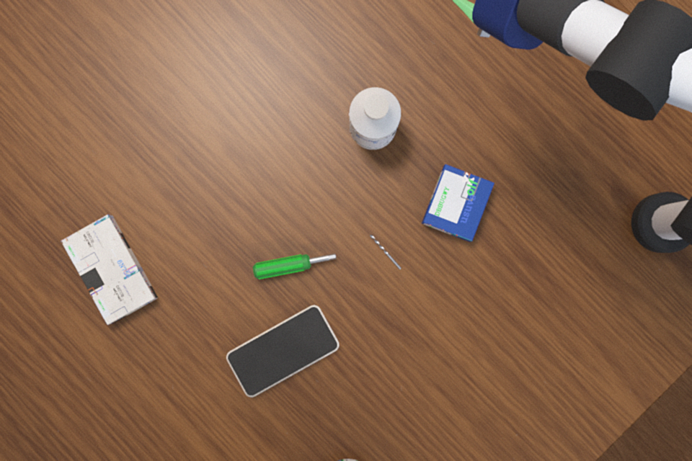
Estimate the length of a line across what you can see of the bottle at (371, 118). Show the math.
Physical size ≈ 6.3 cm
Edge pixels: (349, 118), (399, 118)
Size in the image = 399 - 349 = 50 px
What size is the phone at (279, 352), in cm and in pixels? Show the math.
Physical size ≈ 14.5 cm
Edge pixels: (236, 376), (329, 325)
Size in the image = √((329 - 236)² + (376 - 325)²) = 106 px
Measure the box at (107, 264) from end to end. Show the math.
Physical size ≈ 13.1 cm
Edge pixels: (86, 227), (133, 311)
Size in the image = √((133 - 86)² + (311 - 227)²) = 96 px
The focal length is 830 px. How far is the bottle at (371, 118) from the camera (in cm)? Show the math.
Distance from the camera = focal length · physical size / size in the image = 830 · 6.3 / 50 = 104.6 cm
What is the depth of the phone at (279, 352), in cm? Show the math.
Distance from the camera = focal length · physical size / size in the image = 830 · 14.5 / 106 = 113.5 cm
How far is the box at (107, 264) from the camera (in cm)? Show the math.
Distance from the camera = focal length · physical size / size in the image = 830 · 13.1 / 96 = 113.3 cm
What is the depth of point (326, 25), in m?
1.17
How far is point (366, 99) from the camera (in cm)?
101.6
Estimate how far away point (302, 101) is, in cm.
116.4
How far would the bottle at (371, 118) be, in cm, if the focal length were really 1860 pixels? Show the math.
Distance from the camera = focal length · physical size / size in the image = 1860 · 6.3 / 50 = 234.4 cm
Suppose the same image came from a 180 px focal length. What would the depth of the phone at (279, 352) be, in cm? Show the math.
Distance from the camera = focal length · physical size / size in the image = 180 · 14.5 / 106 = 24.6 cm
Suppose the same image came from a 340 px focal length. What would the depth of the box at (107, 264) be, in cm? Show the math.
Distance from the camera = focal length · physical size / size in the image = 340 · 13.1 / 96 = 46.4 cm
